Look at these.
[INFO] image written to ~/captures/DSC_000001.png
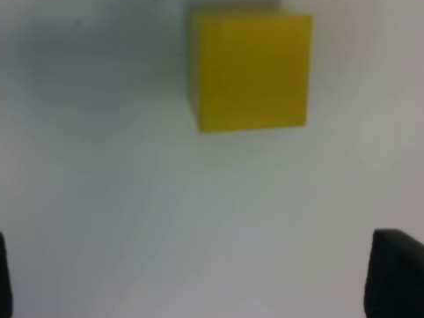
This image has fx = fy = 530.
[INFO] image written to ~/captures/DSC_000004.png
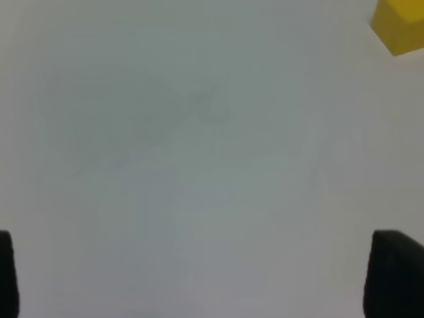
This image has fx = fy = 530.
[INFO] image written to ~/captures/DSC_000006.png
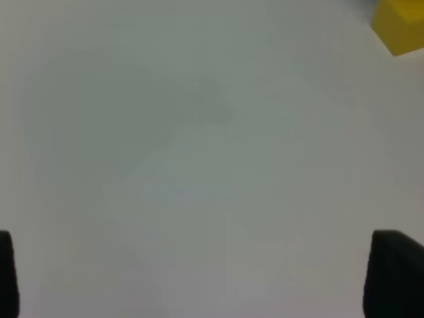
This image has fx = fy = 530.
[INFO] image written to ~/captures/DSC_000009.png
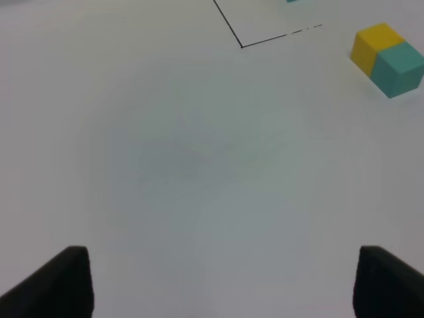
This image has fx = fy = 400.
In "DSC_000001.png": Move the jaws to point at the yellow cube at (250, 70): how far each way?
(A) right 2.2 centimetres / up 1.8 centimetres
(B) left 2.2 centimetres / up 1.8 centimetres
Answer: A
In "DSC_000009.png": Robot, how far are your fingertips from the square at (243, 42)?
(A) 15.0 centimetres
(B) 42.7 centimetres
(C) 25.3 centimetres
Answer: B
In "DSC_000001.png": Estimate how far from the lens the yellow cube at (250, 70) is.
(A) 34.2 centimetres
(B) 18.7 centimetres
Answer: B
